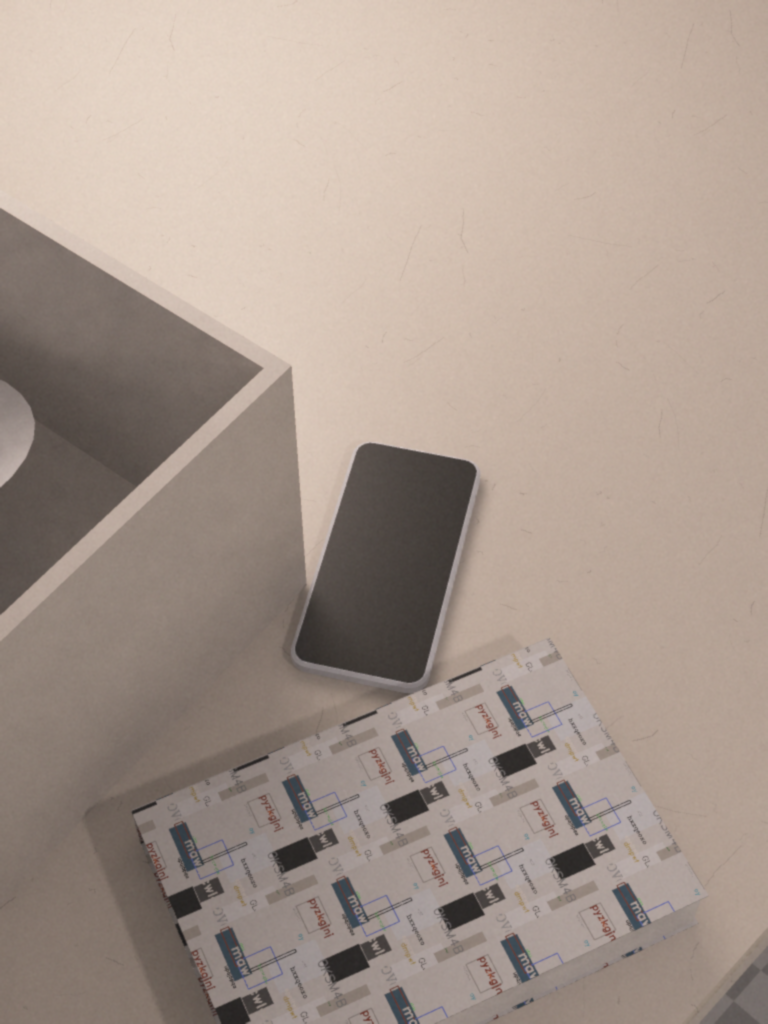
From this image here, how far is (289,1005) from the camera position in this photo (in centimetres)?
71.5

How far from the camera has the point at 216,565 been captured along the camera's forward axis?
0.78 meters

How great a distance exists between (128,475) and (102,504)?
2.0cm

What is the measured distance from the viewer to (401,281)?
996 mm

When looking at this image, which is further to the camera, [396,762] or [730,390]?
[730,390]

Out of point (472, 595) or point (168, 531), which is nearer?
point (168, 531)

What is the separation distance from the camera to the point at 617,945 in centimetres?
74.5

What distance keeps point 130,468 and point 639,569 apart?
0.27 meters

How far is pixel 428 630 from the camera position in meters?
0.85

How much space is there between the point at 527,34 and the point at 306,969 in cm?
65.4

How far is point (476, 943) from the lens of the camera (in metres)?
0.73

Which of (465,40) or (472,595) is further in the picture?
(465,40)

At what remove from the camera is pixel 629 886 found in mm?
745

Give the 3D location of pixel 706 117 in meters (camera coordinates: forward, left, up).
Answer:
(1.077, -0.201, 0.246)

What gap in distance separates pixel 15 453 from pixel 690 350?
38.6cm

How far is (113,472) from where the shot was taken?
35.91 inches

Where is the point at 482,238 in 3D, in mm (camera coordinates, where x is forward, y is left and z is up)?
(1016, -58, 161)
